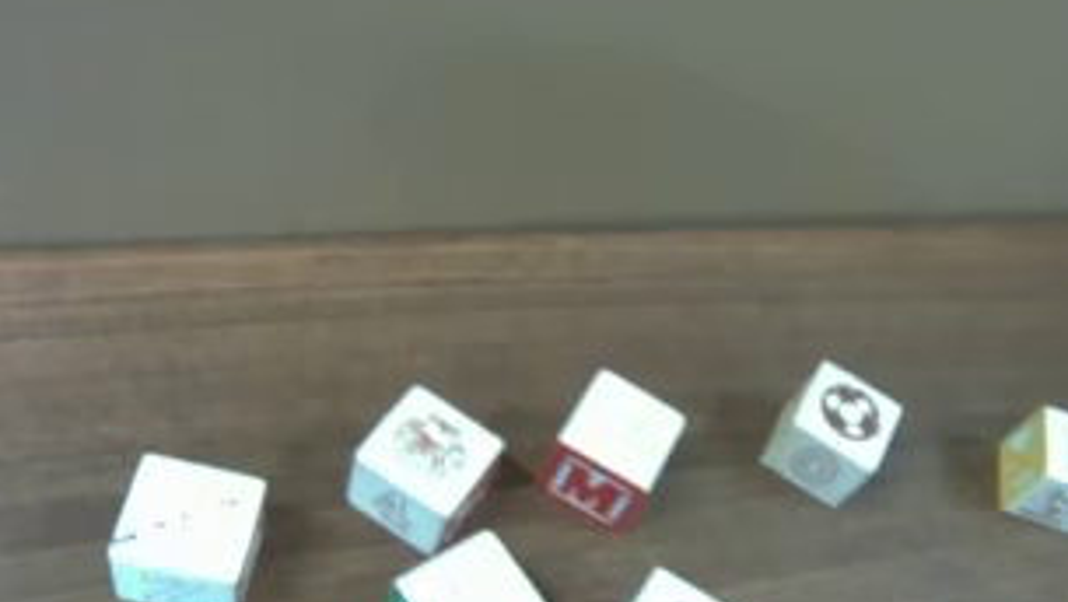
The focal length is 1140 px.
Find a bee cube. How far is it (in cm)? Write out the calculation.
Pixel: (190, 523)
Endpoints: (117, 522), (253, 553)
Span in the image = sqrt((253 - 117)^2 + (553 - 522)^2) = 139 px
True span ≈ 3.3 cm
Depth = focal length * true span / span in the image = 1140 * 3.3 / 139 = 27.1 cm
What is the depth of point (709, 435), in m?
0.386
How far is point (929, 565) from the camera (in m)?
0.390
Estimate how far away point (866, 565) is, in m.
0.381
